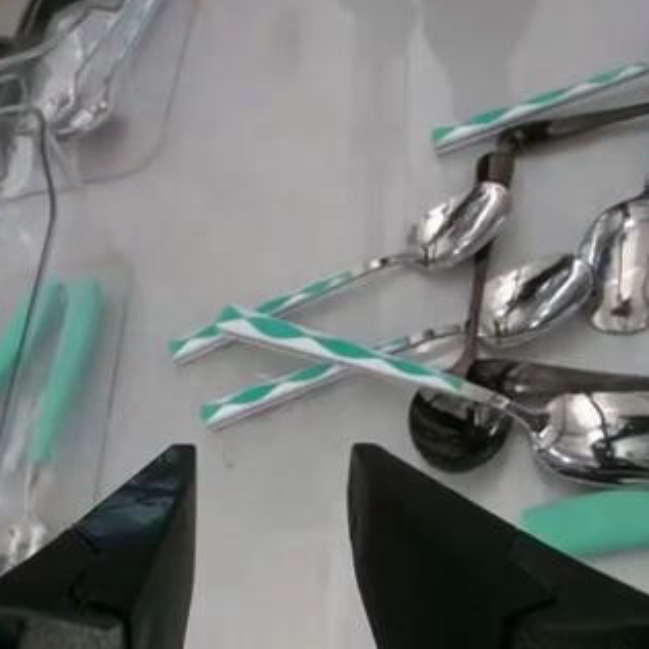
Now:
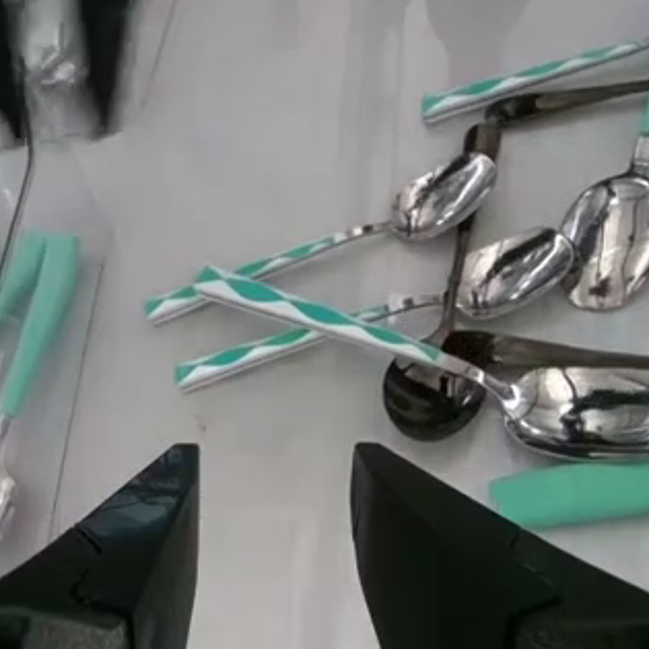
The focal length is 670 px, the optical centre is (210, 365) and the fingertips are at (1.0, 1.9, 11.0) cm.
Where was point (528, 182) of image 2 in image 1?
[543, 208]
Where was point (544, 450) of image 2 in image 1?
[576, 478]
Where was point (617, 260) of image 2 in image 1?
[637, 281]
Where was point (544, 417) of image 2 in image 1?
[574, 444]
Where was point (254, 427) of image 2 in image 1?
[281, 464]
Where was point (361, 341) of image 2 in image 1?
[384, 373]
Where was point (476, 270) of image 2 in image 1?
[496, 299]
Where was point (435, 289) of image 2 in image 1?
[456, 319]
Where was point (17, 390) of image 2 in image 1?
[45, 436]
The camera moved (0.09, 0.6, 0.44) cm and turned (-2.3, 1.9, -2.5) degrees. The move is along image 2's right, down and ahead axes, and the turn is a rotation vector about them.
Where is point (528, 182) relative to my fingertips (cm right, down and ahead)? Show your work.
Match in image 1: (543, 208)
Lens distortion: small, but the parallax is too slight for a reliable depth
Depth ≈ 30.9 cm
Right of the camera ≈ 14.8 cm
Down from the camera ≈ -8.6 cm
From the fingertips = (right, down, depth) − fingertips = (14.8, -8.6, 30.9) − (1.0, 1.9, 11.0) = (13.8, -10.5, 19.9) cm
Between the fingers? no
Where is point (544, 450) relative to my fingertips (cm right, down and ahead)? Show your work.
Match in image 1: (576, 478)
Lens distortion: small, but the parallax is too slight for a reliable depth
Depth ≈ 24.3 cm
Right of the camera = (x − centre x) × depth ÷ focal length = (544 − 210) × 24.3 ÷ 670 = 12.1 cm
Down from the camera = (y − centre y) × depth ÷ focal length = (450 − 365) × 24.3 ÷ 670 = 3.1 cm
From the fingertips = (right, down, depth) − fingertips = (12.1, 3.1, 24.3) − (1.0, 1.9, 11.0) = (11.1, 1.2, 13.3) cm
Between the fingers? no
